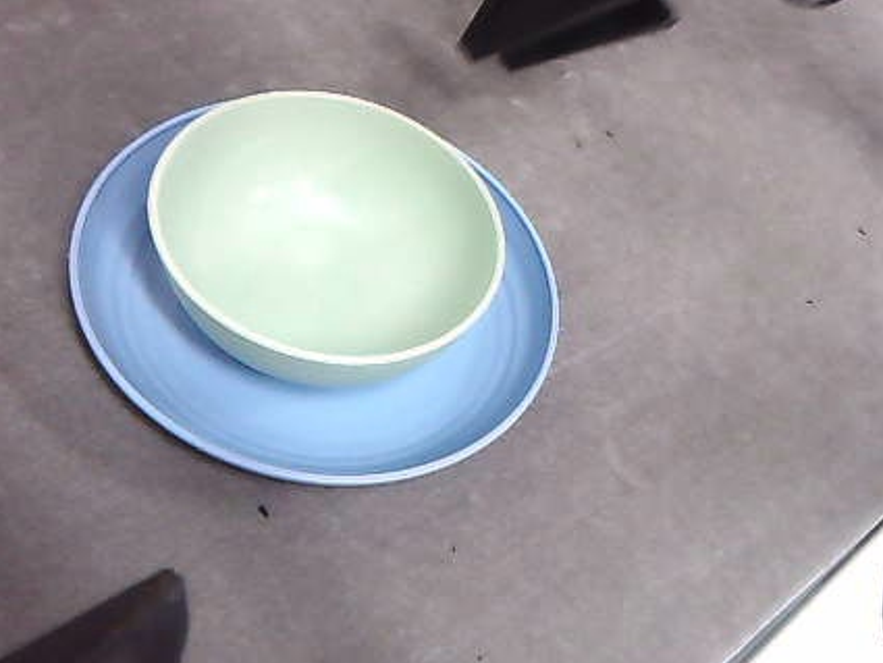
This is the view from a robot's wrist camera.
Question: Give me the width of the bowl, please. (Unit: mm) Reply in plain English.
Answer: Side to side, the width of the bowl is about 140 mm.

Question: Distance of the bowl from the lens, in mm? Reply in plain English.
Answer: The depth of the bowl is 435 mm.

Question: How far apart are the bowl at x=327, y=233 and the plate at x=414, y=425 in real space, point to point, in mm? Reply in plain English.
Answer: The distance from the bowl at x=327, y=233 to the plate at x=414, y=425 is 106 mm.

